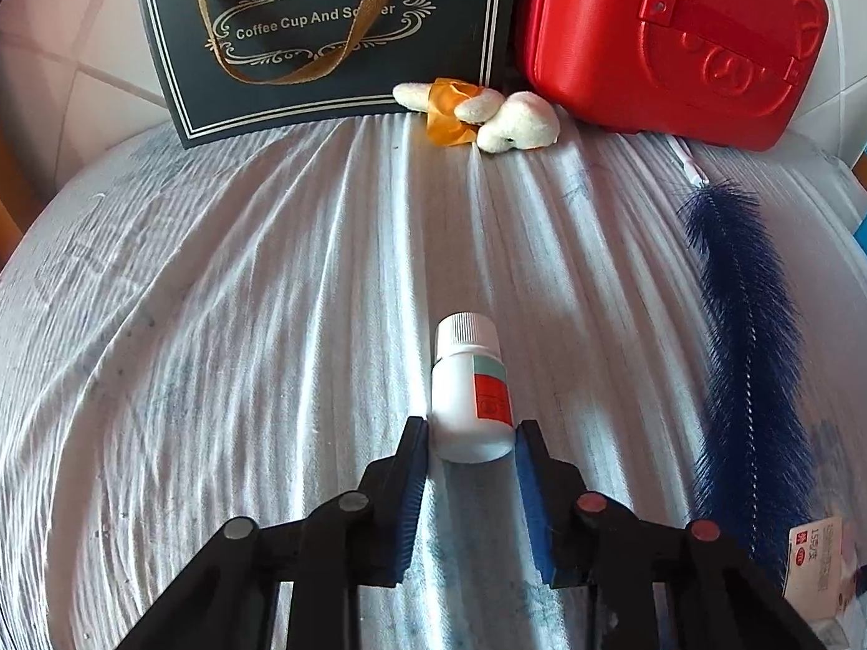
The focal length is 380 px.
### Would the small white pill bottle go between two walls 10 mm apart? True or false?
False

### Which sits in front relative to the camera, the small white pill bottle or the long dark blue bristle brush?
The small white pill bottle

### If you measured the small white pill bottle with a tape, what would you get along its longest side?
53 mm

